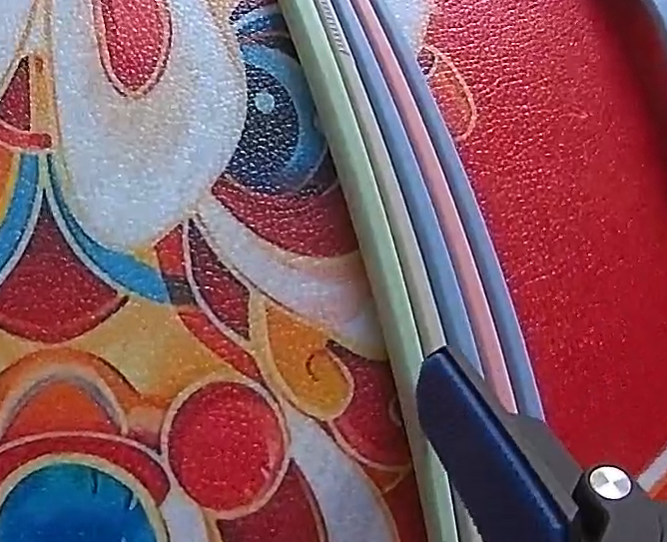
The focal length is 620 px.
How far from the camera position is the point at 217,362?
0.402 feet

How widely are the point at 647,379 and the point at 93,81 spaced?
165 millimetres

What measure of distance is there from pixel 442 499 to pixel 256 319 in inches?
2.26

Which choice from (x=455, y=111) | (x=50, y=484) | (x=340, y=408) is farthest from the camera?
(x=455, y=111)

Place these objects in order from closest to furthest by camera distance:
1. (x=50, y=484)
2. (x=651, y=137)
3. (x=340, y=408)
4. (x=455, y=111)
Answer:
(x=50, y=484)
(x=340, y=408)
(x=455, y=111)
(x=651, y=137)

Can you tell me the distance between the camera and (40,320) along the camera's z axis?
0.11 m

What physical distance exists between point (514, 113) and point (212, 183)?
0.283 feet

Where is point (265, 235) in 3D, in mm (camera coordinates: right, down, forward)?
(-15, -8, 131)

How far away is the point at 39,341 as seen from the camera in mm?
112

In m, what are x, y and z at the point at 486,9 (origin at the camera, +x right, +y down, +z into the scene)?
(0.049, -0.074, 0.168)

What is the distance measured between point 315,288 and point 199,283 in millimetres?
25

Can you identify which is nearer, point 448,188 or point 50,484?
point 50,484

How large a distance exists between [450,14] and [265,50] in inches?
2.31

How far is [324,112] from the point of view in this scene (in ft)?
0.46

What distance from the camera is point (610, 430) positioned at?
0.15 m

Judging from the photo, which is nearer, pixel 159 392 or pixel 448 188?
pixel 159 392

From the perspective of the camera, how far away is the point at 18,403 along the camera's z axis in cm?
10.8

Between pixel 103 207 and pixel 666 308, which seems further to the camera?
pixel 666 308

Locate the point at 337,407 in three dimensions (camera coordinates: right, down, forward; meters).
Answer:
(0.002, 0.029, 0.129)

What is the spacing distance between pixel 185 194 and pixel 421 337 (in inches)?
2.36

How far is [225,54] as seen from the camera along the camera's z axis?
0.14m

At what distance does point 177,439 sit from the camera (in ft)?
0.38

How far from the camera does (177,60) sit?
13.4cm
